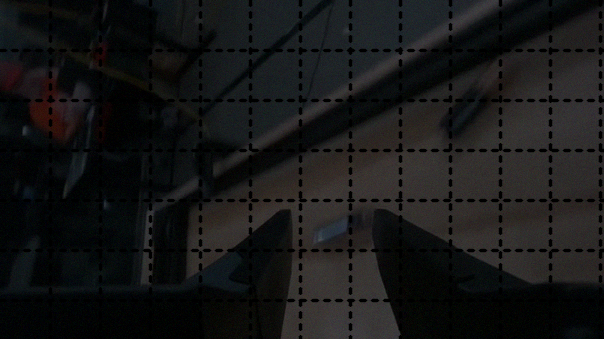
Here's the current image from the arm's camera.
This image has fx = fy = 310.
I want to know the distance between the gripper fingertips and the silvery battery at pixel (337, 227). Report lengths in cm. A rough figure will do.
13cm
